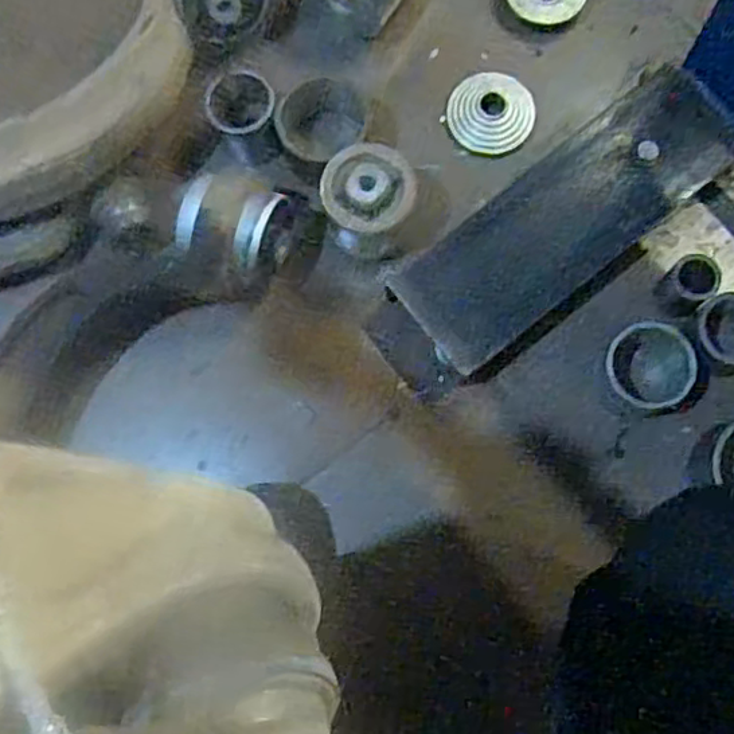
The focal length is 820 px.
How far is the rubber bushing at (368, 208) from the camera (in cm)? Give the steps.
Endpoints: (368, 142), (368, 260)
Real size: about 9.5 cm
Apparent size = 260 - 142 = 118 px
Distance from the camera = focal length * real size / apparent size = 820 * 9.5 / 118 = 66.0 cm
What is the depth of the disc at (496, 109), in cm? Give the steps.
Endpoints: (443, 114), (536, 114)
Real size: about 8.1 cm
Apparent size = 536 - 443 = 93 px
Distance from the camera = focal length * real size / apparent size = 820 * 8.1 / 93 = 71.4 cm
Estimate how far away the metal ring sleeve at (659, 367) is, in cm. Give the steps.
Endpoints: (602, 368), (704, 368)
Real size: about 7.9 cm
Apparent size = 704 - 602 = 102 px
Distance from the camera = focal length * real size / apparent size = 820 * 7.9 / 102 = 63.5 cm
